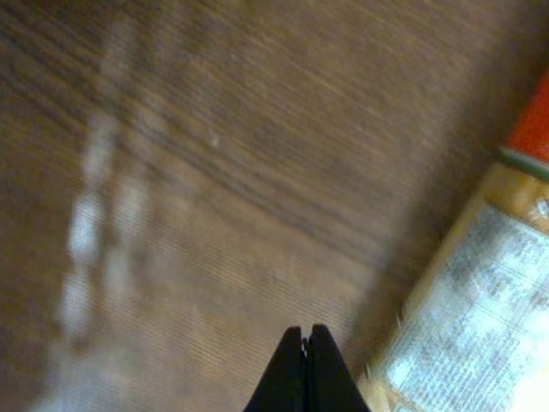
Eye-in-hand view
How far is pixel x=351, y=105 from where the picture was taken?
Estimated at 16.3 cm.
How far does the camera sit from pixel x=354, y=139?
I'd estimate 16.6 cm.
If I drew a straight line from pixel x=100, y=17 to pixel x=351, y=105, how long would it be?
That's roughly 10.7 cm.
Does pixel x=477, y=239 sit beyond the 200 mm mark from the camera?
No
